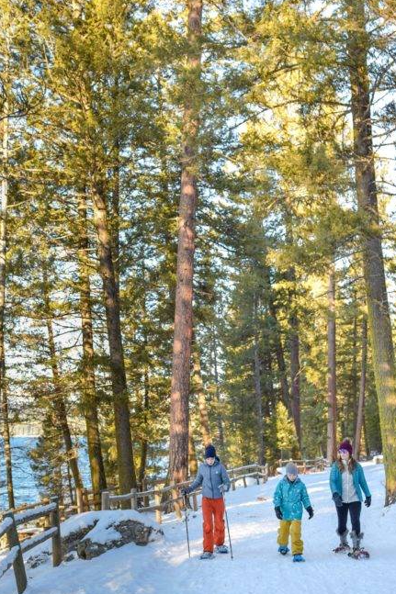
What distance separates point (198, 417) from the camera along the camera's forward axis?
110 ft

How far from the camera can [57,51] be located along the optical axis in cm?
1317

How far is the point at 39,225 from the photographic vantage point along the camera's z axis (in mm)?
14767

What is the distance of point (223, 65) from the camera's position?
13514 millimetres

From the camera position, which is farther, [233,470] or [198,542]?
[233,470]

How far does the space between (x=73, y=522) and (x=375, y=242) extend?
319 inches

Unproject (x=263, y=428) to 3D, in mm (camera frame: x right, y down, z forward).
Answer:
(3769, 7595, 30402)

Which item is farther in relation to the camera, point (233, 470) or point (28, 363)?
point (233, 470)

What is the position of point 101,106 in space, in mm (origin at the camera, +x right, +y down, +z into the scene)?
(-2532, -5015, 13791)

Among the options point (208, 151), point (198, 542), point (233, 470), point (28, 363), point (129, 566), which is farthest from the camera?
point (233, 470)

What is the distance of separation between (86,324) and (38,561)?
28.6ft

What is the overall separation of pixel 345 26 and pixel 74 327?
1127 cm

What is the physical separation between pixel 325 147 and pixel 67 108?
7.08m

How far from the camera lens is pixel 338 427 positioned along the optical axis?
172ft

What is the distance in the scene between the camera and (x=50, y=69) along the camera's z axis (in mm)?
13486

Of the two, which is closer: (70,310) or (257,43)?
(257,43)

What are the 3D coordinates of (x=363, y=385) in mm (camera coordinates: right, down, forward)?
(9489, 5062, 30235)

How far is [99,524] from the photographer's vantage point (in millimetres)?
9288

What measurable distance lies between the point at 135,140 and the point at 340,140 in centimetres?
570

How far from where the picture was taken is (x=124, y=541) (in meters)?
9.06

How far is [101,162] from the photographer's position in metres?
14.2

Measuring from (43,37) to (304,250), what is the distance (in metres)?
8.67

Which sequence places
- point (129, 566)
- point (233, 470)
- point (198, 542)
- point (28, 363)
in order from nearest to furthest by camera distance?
point (129, 566) < point (198, 542) < point (28, 363) < point (233, 470)
